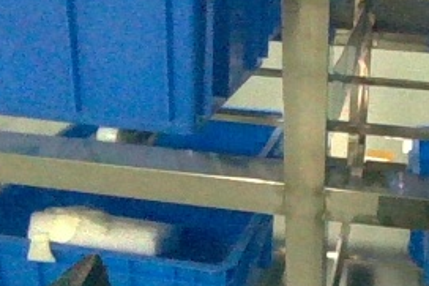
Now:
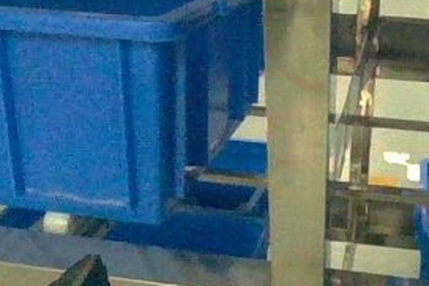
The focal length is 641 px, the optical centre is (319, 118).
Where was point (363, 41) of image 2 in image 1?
[360, 14]
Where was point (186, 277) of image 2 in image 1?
[215, 170]
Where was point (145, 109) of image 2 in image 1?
[183, 37]
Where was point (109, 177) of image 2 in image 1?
[152, 93]
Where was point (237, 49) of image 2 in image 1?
[252, 4]
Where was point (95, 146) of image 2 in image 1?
[141, 68]
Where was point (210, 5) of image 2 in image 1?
out of view
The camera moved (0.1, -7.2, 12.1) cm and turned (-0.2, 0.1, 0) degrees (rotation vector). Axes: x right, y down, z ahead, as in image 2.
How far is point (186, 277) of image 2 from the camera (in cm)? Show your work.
Same point in image 1: (215, 170)
Lens distortion: small
Without the rotation = (215, 170) rotated by (0.2, -0.1, 0) degrees = (214, 168)
Shift in y = 168 - 277 = -109 px
Pixels from centre = 168 - 118 = 50 px
Depth = (focal length * move down - pixels from centre * move ahead) / shift = (641 * (-7.2) - 50 * 12.1) / (-109) = (-4615.2 - 605) / (-109) = -5220.2 / (-109) = 47.9 cm
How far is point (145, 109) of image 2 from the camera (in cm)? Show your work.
Same point in image 1: (183, 37)
Lens distortion: small
Without the rotation = (183, 37) rotated by (0.2, -0.1, 0) degrees = (182, 35)
Shift in y = 35 - 109 = -74 px
Pixels from centre = 35 - 118 = -83 px
Depth = (focal length * move down - pixels from centre * move ahead) / shift = (641 * (-7.2) - (-83) * 12.1) / (-74) = (-4615.2 - (-1004.3)) / (-74) = -3610.9 / (-74) = 48.8 cm
